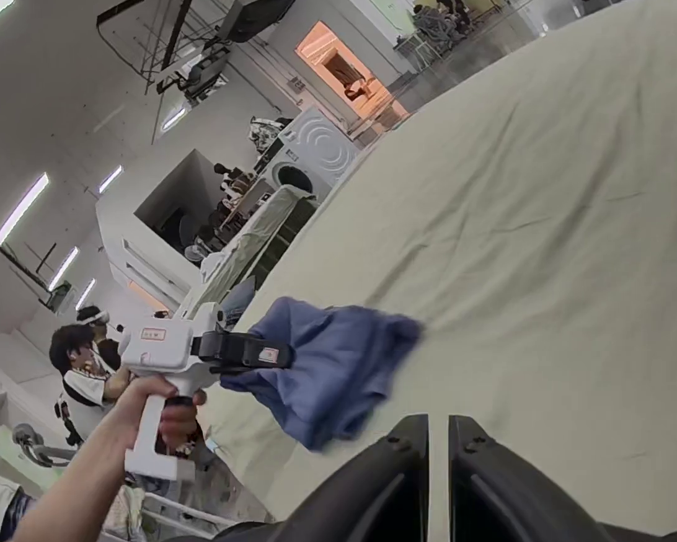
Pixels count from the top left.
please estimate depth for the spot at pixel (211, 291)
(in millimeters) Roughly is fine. 1825mm.
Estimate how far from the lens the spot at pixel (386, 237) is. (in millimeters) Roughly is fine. 563mm.
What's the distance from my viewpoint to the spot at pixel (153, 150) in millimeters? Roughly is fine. 6701mm.
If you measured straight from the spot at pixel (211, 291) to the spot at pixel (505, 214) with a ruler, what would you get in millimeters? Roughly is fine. 1721mm.
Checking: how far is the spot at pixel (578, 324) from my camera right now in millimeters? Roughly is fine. 194mm.
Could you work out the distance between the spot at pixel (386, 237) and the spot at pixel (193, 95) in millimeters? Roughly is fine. 8315mm.
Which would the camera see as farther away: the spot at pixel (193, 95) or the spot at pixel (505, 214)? The spot at pixel (193, 95).
